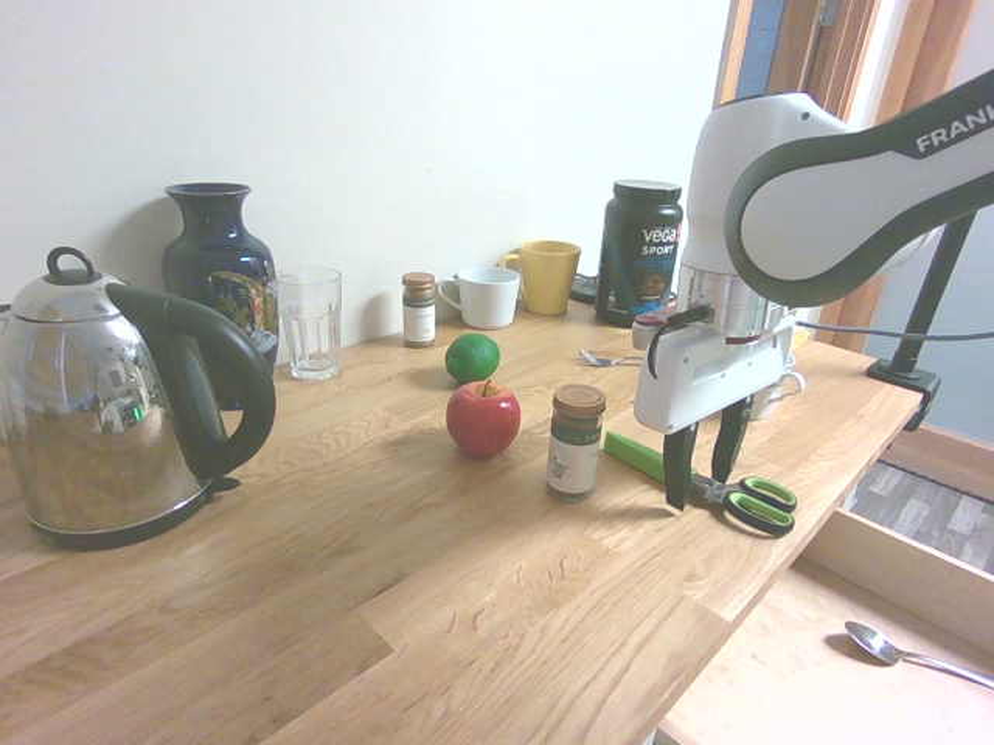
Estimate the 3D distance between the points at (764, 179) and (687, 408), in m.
0.199
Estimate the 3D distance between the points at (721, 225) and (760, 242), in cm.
11.1
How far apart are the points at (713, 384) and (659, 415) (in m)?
0.066
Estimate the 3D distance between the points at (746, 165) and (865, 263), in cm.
14.2
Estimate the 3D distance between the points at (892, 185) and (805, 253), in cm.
5.3
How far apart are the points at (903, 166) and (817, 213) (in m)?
0.044
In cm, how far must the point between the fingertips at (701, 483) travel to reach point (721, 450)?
4.4
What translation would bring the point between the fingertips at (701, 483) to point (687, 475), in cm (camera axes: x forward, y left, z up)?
-4.7, 2.8, 1.6
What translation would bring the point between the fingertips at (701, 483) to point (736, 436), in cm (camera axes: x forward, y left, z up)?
0.2, -3.6, 4.5
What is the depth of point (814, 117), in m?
0.430
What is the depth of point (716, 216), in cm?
46.9
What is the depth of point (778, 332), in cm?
57.0
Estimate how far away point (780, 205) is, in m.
0.353
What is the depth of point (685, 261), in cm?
50.6
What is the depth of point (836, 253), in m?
0.343
